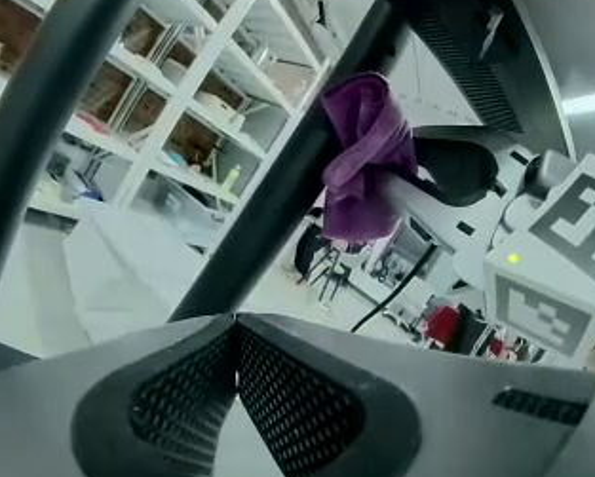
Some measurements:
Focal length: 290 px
(1) Which has the larger depth value, point (94, 170) or point (249, 175)?
Solution: point (249, 175)
(2) Which has the larger depth value, point (432, 61) or point (352, 189)?
Solution: point (432, 61)
(3) Which has the larger depth value, point (301, 215) or point (384, 253)?
Solution: point (384, 253)
(4) Point (415, 316) is how far from the camera?
Solution: 5.04 m
